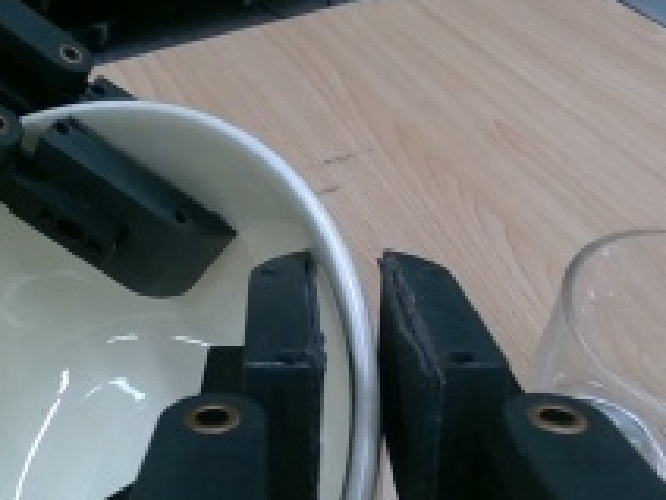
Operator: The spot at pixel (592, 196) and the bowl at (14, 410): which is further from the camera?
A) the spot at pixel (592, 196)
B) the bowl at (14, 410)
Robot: A) the spot at pixel (592, 196)
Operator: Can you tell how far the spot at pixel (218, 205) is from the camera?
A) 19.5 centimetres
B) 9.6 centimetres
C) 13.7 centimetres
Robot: C) 13.7 centimetres
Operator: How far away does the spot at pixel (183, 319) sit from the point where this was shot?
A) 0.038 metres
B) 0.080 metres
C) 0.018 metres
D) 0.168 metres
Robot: D) 0.168 metres
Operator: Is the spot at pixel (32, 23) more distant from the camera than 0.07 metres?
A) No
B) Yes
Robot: B) Yes
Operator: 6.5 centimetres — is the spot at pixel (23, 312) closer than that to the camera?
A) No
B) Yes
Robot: A) No
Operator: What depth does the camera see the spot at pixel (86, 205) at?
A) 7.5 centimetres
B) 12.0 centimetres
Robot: B) 12.0 centimetres
